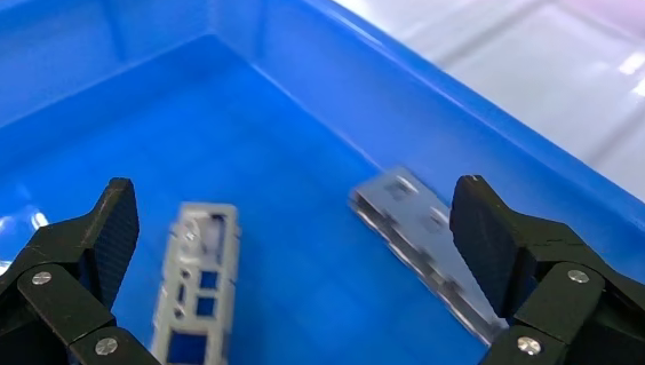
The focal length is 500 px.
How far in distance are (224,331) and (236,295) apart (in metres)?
0.030

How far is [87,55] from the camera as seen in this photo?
0.896 ft

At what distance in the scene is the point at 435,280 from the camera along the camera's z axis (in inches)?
9.17

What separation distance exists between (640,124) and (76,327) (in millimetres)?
361

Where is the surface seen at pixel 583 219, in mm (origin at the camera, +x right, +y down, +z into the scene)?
(101, 14, 208)

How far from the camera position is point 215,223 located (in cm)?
21.7

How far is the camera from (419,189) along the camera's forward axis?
0.257 meters

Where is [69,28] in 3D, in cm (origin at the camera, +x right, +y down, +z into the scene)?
(-13.8, -8.4, 25.5)

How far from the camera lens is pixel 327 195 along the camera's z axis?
26.2 cm

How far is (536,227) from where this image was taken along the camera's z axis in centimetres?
13.2

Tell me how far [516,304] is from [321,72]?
0.590 ft

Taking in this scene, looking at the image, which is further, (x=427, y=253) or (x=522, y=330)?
(x=427, y=253)

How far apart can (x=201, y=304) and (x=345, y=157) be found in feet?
0.400

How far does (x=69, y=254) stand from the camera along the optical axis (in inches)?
4.25

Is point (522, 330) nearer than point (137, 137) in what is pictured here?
Yes

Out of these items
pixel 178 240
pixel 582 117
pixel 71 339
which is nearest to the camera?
pixel 71 339

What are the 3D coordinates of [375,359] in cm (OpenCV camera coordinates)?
(2.2, 7.4, 21.4)

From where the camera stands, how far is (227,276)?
20.1 cm

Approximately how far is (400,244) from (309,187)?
0.056m

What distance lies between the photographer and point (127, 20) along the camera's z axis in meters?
0.279

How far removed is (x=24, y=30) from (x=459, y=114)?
0.219 metres

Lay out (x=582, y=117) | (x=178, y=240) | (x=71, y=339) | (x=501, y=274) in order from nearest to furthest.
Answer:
(x=71, y=339)
(x=501, y=274)
(x=178, y=240)
(x=582, y=117)

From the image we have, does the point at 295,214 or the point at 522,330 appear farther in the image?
the point at 295,214
